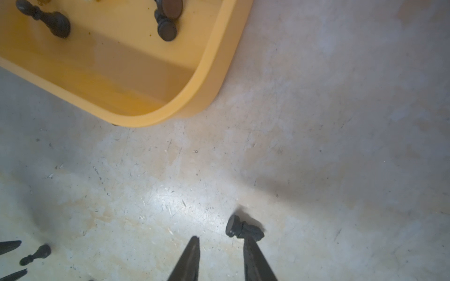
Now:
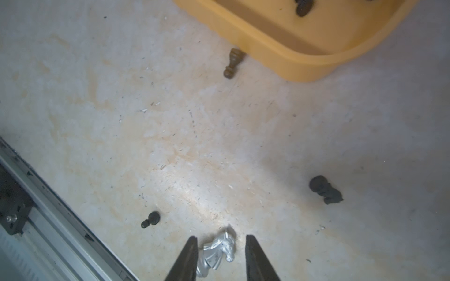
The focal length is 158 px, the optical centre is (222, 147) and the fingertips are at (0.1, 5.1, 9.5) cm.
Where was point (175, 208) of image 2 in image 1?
[107, 274]
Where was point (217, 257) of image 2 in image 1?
out of view
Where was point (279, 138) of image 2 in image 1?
[187, 180]
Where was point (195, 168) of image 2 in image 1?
[116, 228]
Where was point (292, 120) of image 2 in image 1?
[195, 157]
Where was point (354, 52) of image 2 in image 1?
[184, 97]
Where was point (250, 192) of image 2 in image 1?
[174, 244]
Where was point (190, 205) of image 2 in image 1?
[121, 267]
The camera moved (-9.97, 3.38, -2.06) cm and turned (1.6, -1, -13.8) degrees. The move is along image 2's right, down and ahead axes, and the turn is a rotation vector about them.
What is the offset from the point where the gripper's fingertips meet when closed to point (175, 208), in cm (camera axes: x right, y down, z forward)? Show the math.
In image 1: (107, 274)
Lens distortion: small
Without the rotation = (107, 274) rotated by (-1.6, 1, 13.8) degrees = (81, 248)
Parallax in x = 81 - 175 = -94 px
Pixels from centre = 81 - 222 = -141 px
Depth = (focal length * move right - pixels from centre * move ahead) / parallax = (158 * (-9.97) - (-141) * (-2.06)) / (-94) = (-1575.26 - 290.46) / (-94) = -1865.72 / (-94) = 19.8 cm
Right of the camera: about -5.9 cm
Down from the camera: about 7.2 cm
Offset = (right, down, depth) - fingertips = (-5.9, 7.2, 19.8) - (0.1, 5.1, 9.5) = (-6.0, 2.1, 10.3) cm
Between the fingers? no
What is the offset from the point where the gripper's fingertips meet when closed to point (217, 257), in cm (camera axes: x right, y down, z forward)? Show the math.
In image 1: out of view, so can't triangulate
Depth: about 17.4 cm
Right of the camera: about -0.5 cm
Down from the camera: about 11.4 cm
Offset = (right, down, depth) - fingertips = (-0.5, 11.4, 17.4) - (0.1, 5.1, 9.5) = (-0.6, 6.3, 7.9) cm
Between the fingers? no
